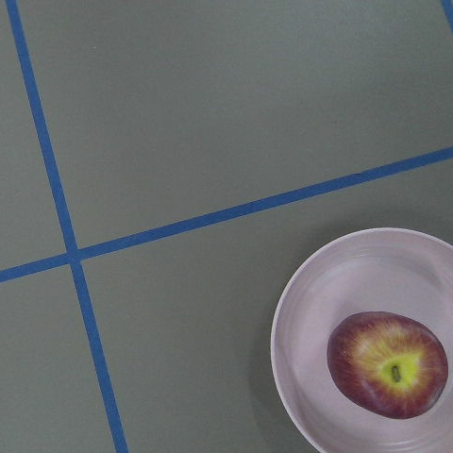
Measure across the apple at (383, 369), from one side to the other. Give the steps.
Physical span ≈ 7.5 cm
Edges: (370, 410), (402, 316)
Span in the image = √((402 - 370)² + (410 - 316)²) = 99 px
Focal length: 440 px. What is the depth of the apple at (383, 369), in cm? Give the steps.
Depth = focal length · physical span / span in the image = 440 · 7.5 / 99 = 33.3 cm
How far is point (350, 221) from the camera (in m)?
0.397
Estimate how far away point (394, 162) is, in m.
0.402
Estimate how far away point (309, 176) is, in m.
0.402
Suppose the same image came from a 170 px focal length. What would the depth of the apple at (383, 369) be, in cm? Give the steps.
Depth = focal length · physical span / span in the image = 170 · 7.5 / 99 = 12.9 cm
